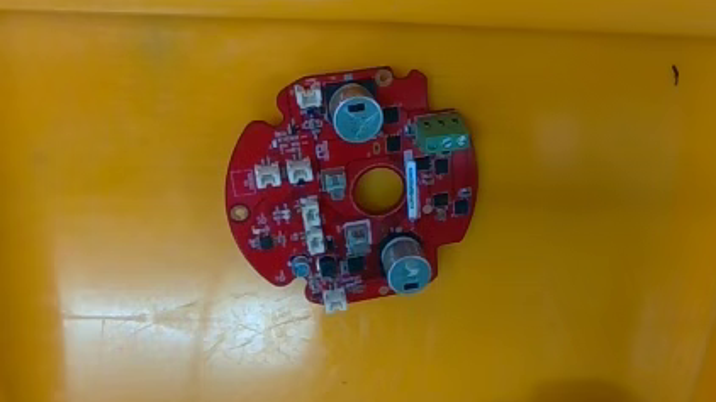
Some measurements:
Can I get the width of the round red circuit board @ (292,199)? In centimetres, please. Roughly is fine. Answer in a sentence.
The span of the round red circuit board @ (292,199) from edge to edge is 9 cm.
